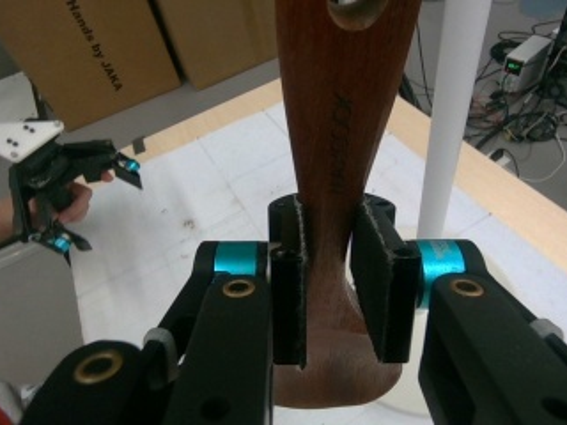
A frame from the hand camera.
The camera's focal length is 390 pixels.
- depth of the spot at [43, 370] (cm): 116
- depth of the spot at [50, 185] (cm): 44
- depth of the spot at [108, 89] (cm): 186
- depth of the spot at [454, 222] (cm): 47
